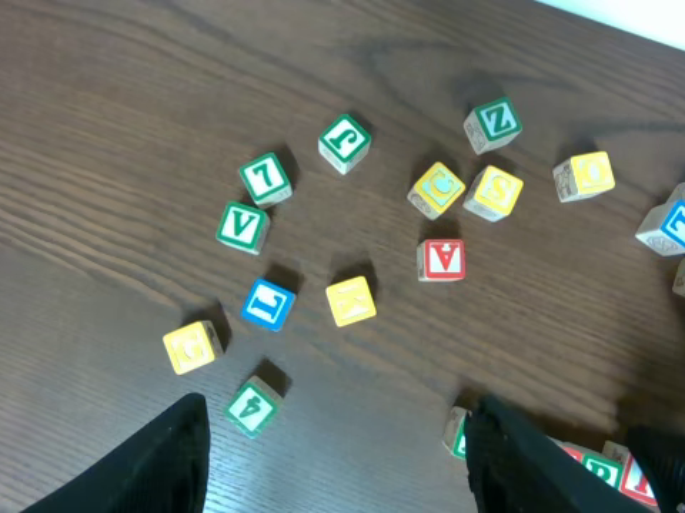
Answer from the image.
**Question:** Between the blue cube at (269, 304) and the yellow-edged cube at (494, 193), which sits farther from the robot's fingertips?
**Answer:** yellow-edged cube

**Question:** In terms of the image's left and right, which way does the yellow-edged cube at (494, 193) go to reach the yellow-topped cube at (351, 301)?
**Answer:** left

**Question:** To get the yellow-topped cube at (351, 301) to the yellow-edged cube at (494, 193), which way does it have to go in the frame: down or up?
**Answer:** up

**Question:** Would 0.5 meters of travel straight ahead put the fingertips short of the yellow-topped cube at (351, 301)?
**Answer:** no

